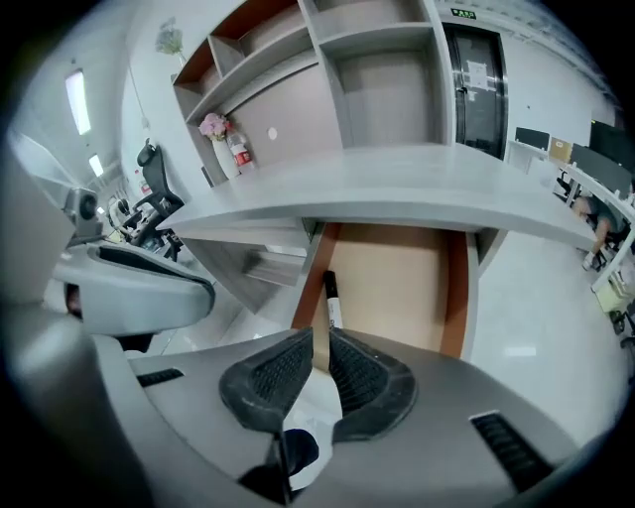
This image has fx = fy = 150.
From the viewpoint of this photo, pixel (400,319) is 160 millimeters away.
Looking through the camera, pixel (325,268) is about 218 millimeters away.
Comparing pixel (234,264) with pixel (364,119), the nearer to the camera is pixel (364,119).
